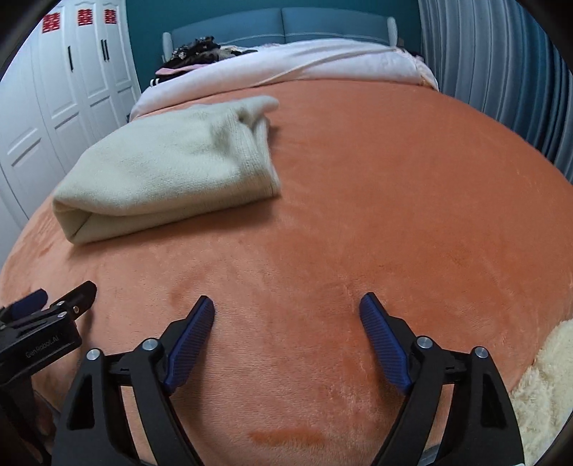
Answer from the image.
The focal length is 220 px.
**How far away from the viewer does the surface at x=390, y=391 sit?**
Depth: 8.0 centimetres.

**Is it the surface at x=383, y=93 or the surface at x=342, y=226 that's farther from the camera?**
The farther one is the surface at x=383, y=93.

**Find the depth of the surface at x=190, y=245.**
It's roughly 15.1 centimetres from the lens.

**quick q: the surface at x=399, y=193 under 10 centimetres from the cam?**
No.

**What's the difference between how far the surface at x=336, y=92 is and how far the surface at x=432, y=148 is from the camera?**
31.3 centimetres more distance.

